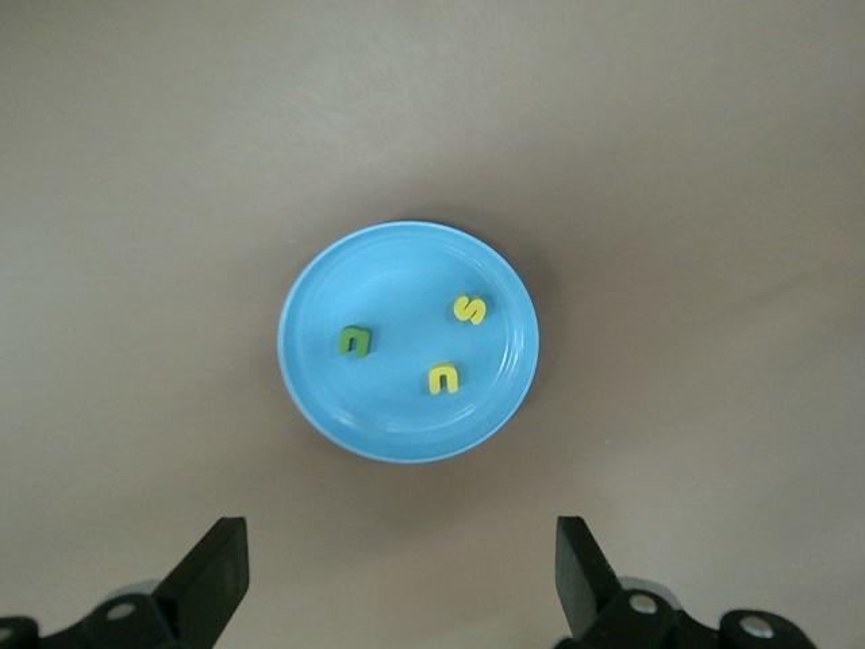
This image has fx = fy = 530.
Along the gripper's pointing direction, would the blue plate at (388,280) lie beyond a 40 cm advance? nope
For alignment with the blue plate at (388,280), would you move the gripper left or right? left
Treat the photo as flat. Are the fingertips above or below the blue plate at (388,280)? below
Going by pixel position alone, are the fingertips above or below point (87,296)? below
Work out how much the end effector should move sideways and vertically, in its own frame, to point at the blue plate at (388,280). left 2.7 cm, up 7.9 cm
